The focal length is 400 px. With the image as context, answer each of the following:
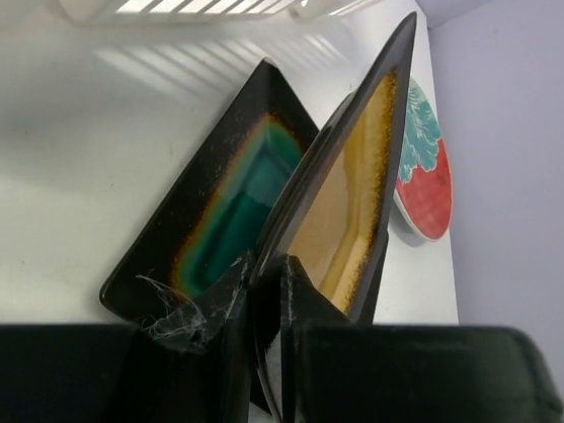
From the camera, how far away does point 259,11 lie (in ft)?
0.917

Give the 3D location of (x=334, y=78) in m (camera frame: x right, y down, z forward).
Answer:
(0.054, -0.137, 0.411)

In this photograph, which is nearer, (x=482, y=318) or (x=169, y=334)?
(x=169, y=334)

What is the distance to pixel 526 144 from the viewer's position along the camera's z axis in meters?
0.612

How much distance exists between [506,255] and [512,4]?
16.80 inches

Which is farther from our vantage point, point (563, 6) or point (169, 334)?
point (563, 6)

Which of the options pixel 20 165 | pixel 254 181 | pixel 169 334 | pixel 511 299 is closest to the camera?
pixel 169 334

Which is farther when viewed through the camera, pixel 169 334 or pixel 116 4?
pixel 116 4

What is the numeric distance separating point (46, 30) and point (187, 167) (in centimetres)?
9.3

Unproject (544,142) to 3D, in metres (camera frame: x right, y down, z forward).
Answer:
(0.398, -0.105, 0.597)

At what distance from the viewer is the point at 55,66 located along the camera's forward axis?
19.3cm

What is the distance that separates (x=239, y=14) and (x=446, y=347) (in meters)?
0.278

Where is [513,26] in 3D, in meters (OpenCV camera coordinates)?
(0.388, -0.309, 0.661)

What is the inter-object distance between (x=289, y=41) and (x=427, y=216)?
280mm

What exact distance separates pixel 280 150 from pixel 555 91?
535 mm

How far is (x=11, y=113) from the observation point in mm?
174

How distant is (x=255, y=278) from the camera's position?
0.374 ft

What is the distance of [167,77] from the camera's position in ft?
0.804

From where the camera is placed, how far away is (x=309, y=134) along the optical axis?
12.39 inches

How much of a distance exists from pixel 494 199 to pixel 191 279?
1.858 ft

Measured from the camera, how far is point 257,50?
0.319 meters

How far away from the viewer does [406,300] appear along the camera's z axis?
1.480 feet

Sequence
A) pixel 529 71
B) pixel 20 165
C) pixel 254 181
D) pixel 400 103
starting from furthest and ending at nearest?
pixel 529 71
pixel 254 181
pixel 400 103
pixel 20 165
